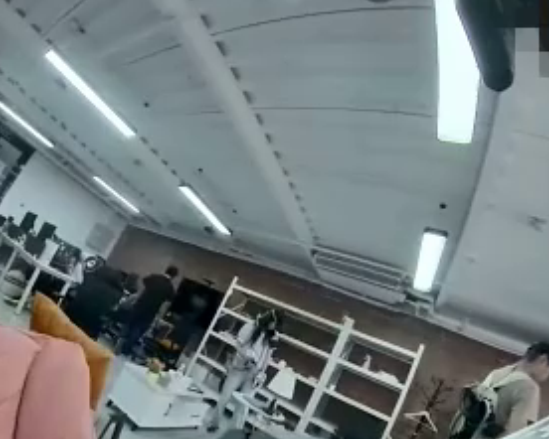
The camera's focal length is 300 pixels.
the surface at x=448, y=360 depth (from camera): 11.3 feet
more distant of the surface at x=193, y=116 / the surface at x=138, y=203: The surface at x=138, y=203
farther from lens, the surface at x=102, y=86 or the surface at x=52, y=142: The surface at x=52, y=142
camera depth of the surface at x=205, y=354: 13.6 feet
